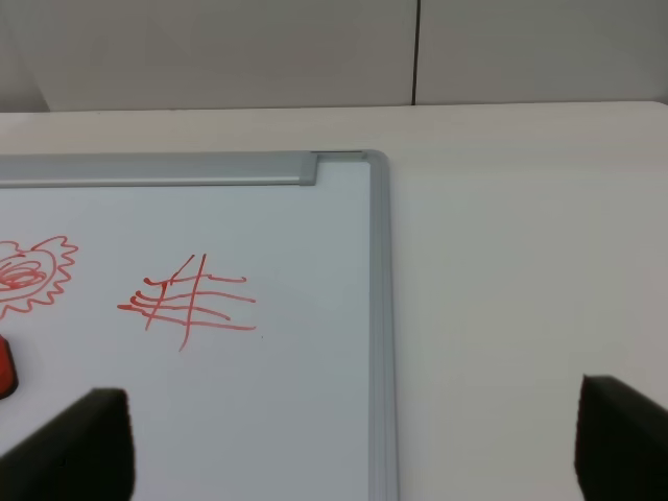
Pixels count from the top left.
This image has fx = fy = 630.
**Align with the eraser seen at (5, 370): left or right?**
The eraser seen at (5, 370)? left.

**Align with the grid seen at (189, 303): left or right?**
The grid seen at (189, 303)? left.

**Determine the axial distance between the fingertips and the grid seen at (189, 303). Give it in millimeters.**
The grid seen at (189, 303) is 349 mm ahead.

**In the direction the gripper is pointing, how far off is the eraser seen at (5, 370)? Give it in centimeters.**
Estimated 29.0 cm.

